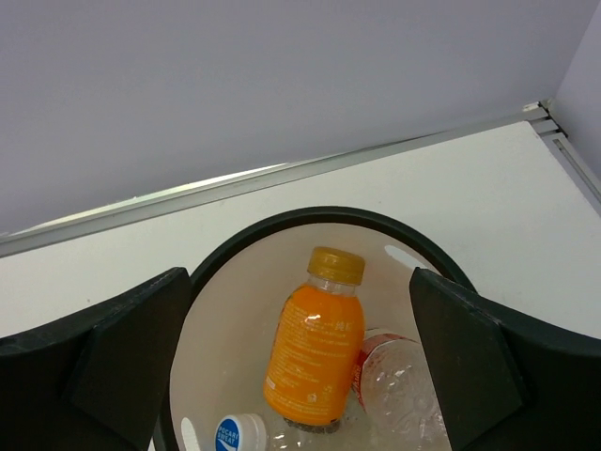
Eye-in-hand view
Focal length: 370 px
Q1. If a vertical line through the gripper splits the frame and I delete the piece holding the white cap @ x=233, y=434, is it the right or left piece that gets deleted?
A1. left

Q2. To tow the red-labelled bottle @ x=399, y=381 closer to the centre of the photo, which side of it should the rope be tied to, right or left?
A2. left

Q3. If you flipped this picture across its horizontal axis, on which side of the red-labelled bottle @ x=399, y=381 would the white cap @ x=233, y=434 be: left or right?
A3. left

